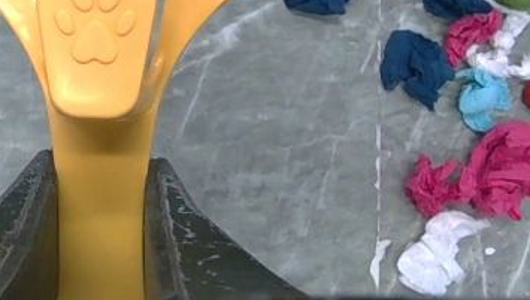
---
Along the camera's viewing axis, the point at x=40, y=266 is 9.6cm out.
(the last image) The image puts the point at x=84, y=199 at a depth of 12.9cm.
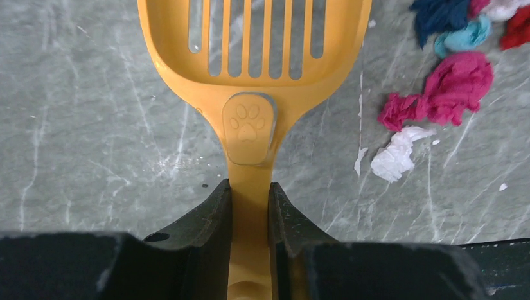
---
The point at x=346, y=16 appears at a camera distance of 14.0cm.
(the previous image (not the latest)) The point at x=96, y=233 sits 13.2cm from the camera.
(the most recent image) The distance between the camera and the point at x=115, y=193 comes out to 28.7cm.
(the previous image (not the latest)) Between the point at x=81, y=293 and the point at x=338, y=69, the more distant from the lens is the point at x=338, y=69.
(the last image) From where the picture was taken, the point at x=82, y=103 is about 26.1cm away.
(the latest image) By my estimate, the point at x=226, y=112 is 11.9cm from the camera.
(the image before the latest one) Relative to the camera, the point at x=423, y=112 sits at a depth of 48.9cm.
